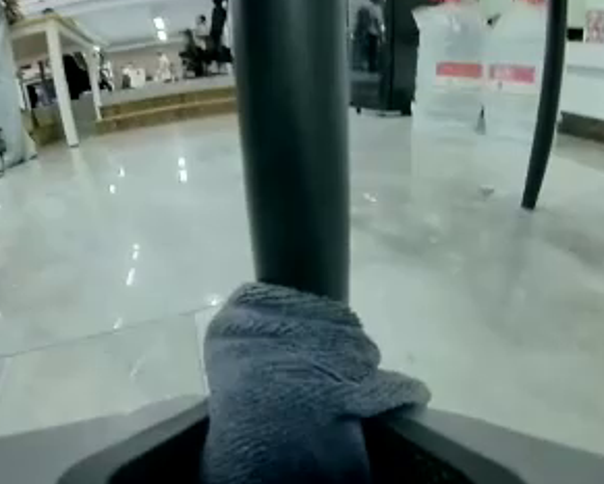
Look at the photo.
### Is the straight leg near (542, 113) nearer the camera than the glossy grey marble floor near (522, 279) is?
No

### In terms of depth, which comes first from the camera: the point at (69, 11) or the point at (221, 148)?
point at (221, 148)

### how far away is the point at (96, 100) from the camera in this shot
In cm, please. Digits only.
208

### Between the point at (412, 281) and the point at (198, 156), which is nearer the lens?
point at (412, 281)

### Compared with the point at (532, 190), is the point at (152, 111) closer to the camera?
No

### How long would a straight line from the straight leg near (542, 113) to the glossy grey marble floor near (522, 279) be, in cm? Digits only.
23

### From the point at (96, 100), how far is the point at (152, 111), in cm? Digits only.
56

